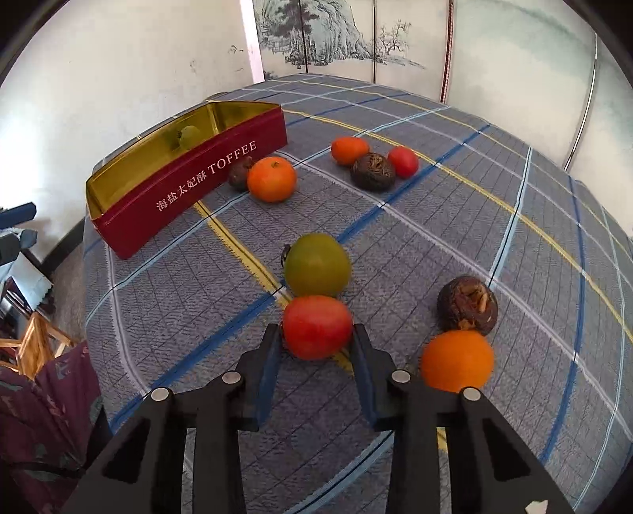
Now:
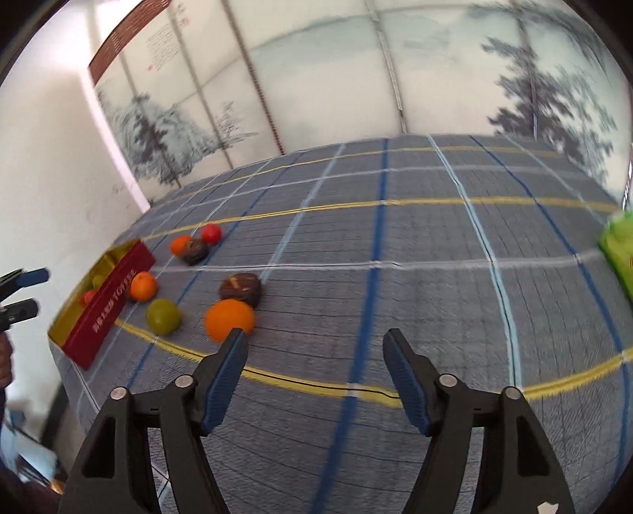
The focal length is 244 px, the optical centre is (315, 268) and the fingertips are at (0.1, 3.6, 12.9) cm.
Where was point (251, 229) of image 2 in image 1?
[453, 191]
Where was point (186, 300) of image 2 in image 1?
[349, 244]
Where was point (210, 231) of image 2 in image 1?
[407, 159]
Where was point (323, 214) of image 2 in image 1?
[538, 241]
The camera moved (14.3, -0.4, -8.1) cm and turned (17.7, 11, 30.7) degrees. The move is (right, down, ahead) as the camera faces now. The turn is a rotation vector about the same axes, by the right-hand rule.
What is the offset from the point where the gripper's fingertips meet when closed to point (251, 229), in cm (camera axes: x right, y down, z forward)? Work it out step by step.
Match in image 1: (453, 191)
Lens distortion: too large to triangulate
Depth by eye ≈ 32.3 cm
Right of the camera ≈ -8.8 cm
Down from the camera ≈ -5.4 cm
From the fingertips = (right, down, depth) − fingertips = (-8.8, -5.4, 32.3) − (0.1, 3.6, 12.9) = (-8.9, -9.0, 19.4) cm
Would closing now pinch that exact spot? no
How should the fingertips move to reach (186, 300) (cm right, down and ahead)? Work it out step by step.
Match in image 1: (349, 244)
Lens distortion: too large to triangulate
Depth by eye ≈ 24.7 cm
Right of the camera ≈ -14.6 cm
Down from the camera ≈ 3.6 cm
From the fingertips = (right, down, depth) − fingertips = (-14.6, 3.6, 24.7) − (0.1, 3.6, 12.9) = (-14.7, 0.0, 11.8) cm
Would closing now pinch that exact spot? no
